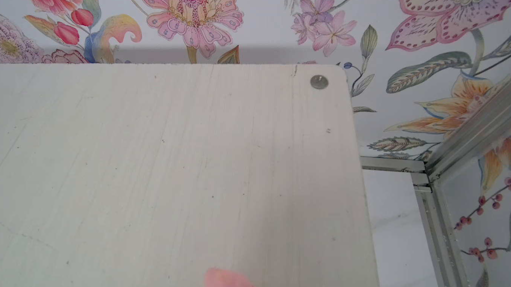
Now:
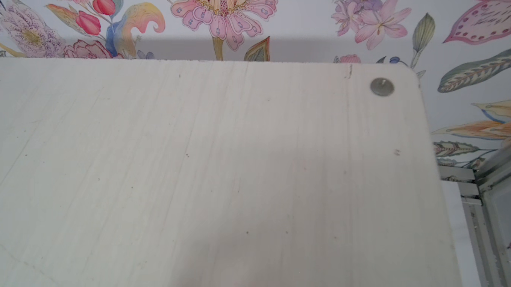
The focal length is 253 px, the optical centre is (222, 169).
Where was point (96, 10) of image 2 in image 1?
[74, 21]
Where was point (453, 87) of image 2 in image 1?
[398, 88]
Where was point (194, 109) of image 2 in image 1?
[168, 104]
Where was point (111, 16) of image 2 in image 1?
[90, 27]
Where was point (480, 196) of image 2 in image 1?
[430, 184]
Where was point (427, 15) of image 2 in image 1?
[370, 26]
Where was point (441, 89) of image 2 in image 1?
[389, 90]
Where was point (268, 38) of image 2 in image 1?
[237, 47]
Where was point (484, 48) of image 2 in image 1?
[418, 54]
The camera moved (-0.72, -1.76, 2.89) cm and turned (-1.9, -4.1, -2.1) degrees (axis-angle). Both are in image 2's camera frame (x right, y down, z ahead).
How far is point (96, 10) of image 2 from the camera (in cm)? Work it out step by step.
In image 1: (74, 21)
Lens distortion: small, but non-square pixels can throw off triangulation
Estimated depth ≈ 39.9 cm
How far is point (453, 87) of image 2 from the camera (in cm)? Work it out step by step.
In image 1: (398, 88)
Lens distortion: small, but non-square pixels can throw off triangulation
Estimated depth ≈ 37.0 cm
